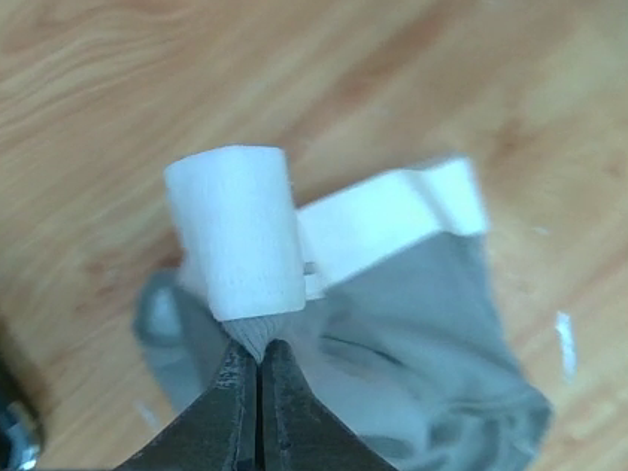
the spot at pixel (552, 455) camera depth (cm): 31
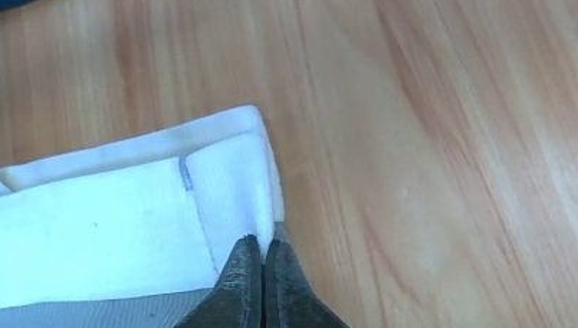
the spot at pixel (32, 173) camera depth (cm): 22
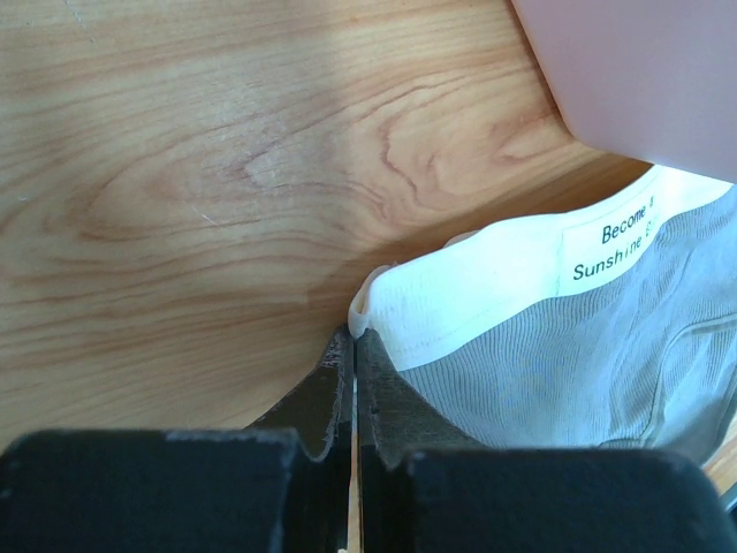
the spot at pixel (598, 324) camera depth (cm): 22
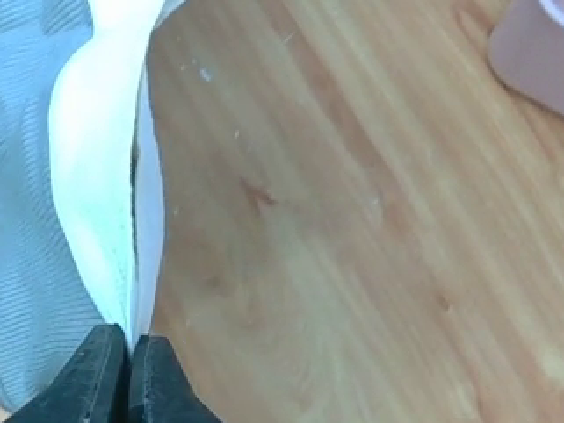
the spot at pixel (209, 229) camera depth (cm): 40
